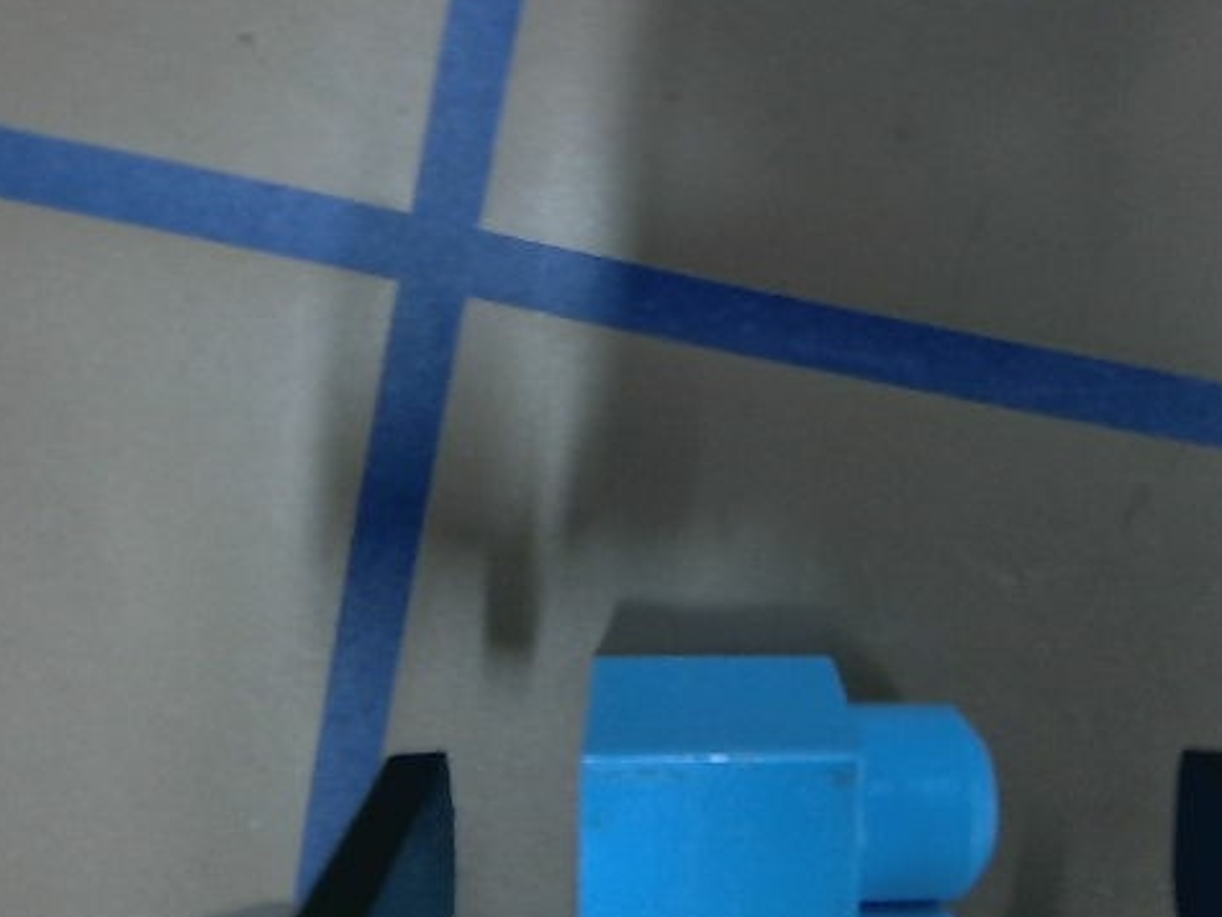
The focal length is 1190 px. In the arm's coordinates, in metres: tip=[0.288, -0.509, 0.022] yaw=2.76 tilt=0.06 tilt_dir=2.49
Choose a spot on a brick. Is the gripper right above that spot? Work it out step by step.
Brick: pixel (722, 802)
Spot straight below the gripper: (823, 771)
Gap right in the picture ~ -0.014 m
Gap up in the picture ~ -0.001 m
Picture right, in the arm's axes = (cos(yaw), sin(yaw)) = (cos(2.76), sin(2.76)) = (-0.928, 0.372)
Picture up, in the arm's axes = (-sin(yaw), cos(yaw)) = (-0.372, -0.928)
Move = gap right * picture right + gap up * picture up = -0.014 * (-0.928, 0.372) + (-0.001) * (-0.372, -0.928) = (0.013, -0.004) m
Goal = tip + move = (0.288, -0.509) + (0.013, -0.004) = (0.301, -0.513) m
Length of the move = sqrt(0.013**2 + (-0.004)**2) = 0.014 m
Lined up (within 0.02 m)? 0.014 < 0.02, so yes
